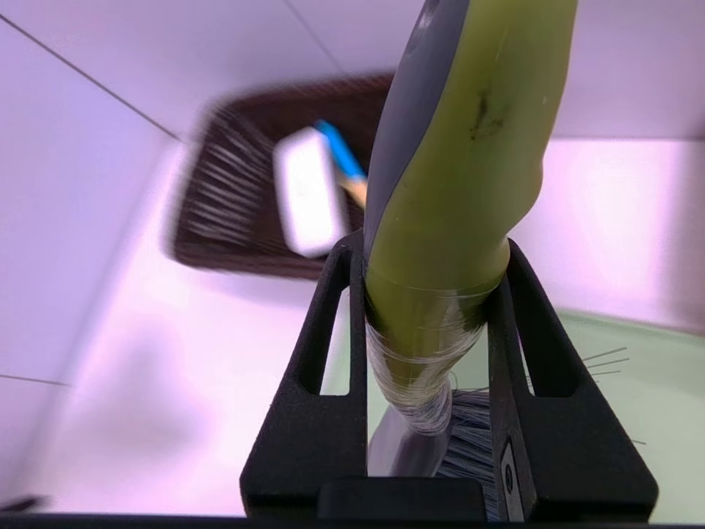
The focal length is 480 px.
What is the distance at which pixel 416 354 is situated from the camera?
127 mm

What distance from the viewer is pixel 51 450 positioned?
2.145 feet

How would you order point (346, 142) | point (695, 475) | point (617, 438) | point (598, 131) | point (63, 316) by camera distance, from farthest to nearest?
point (63, 316), point (346, 142), point (598, 131), point (695, 475), point (617, 438)

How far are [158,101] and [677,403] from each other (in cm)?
66.4

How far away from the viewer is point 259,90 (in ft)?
1.770

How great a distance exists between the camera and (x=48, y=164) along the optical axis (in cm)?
62.1

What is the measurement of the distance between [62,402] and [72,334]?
9.5 cm

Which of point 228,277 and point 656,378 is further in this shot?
point 228,277

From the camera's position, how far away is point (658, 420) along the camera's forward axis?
13.13 inches

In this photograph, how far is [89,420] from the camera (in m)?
0.642

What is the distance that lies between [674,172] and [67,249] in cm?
71.5

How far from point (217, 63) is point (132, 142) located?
0.254 m

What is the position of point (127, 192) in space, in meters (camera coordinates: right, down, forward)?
(-0.325, -0.103, 0.710)

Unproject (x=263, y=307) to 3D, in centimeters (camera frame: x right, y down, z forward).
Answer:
(-10.5, 5.1, 57.6)

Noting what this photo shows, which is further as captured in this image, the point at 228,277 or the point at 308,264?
the point at 228,277

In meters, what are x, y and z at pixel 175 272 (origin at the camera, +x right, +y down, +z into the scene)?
(-0.248, 0.012, 0.685)

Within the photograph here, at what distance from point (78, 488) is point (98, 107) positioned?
1.596 ft

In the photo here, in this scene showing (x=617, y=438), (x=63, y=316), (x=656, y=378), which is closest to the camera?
(x=617, y=438)

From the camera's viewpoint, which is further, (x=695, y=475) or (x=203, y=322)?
(x=203, y=322)

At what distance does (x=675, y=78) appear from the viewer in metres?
0.338

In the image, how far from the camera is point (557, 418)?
0.079 meters

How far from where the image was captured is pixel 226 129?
0.560m

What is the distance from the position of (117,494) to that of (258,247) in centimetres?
33.1
